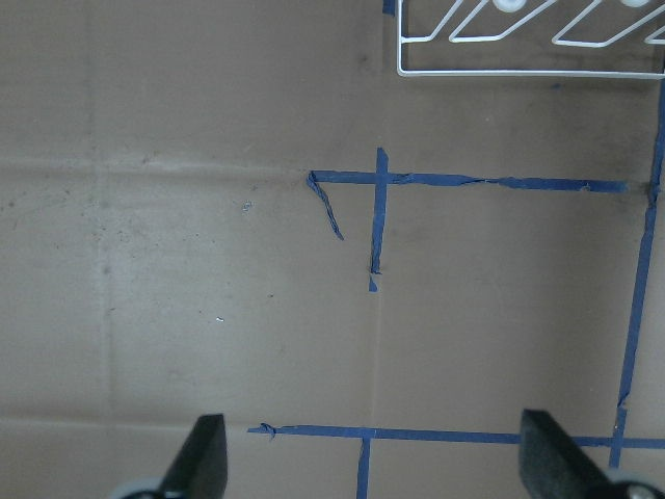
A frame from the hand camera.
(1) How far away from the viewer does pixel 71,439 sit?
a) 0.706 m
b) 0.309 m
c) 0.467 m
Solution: c) 0.467 m
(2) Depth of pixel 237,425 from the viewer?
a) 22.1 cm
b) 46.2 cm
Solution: b) 46.2 cm
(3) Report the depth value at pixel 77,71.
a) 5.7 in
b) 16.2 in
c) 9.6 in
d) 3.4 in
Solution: b) 16.2 in
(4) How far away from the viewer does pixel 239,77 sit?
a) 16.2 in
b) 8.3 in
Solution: a) 16.2 in
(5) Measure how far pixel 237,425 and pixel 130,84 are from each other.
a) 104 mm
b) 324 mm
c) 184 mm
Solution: b) 324 mm
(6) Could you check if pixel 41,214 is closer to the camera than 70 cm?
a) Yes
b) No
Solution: a) Yes
